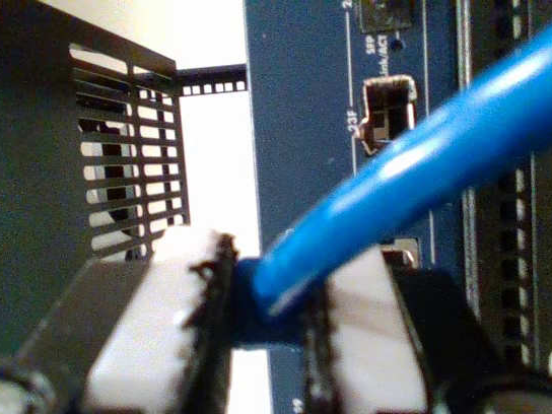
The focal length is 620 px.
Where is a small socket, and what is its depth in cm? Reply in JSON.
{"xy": [389, 111], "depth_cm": 12.8}
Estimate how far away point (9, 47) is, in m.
0.30
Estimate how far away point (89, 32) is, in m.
0.39
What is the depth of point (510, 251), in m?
0.12
